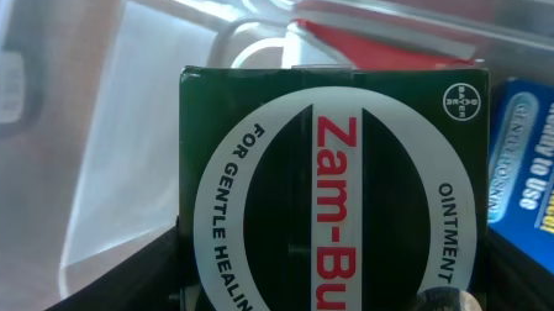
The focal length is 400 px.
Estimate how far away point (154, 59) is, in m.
0.145
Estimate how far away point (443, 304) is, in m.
0.073
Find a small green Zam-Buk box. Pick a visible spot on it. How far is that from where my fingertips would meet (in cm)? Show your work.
Where the fingertips would meet: at (332, 255), depth ≈ 9.5 cm
Small green Zam-Buk box: at (332, 222), depth ≈ 7.6 cm
Forward = object depth − fingertip depth = 7.6 − 9.5 = -1.9 cm
Right of the fingertips ≈ 0.0 cm
Down from the fingertips ≈ -1.3 cm
Total distance = √(forward² + right² + down²) = √((-1.9)² + 0.0² + (-1.3)²) = 2.3 cm
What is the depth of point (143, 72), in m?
0.141
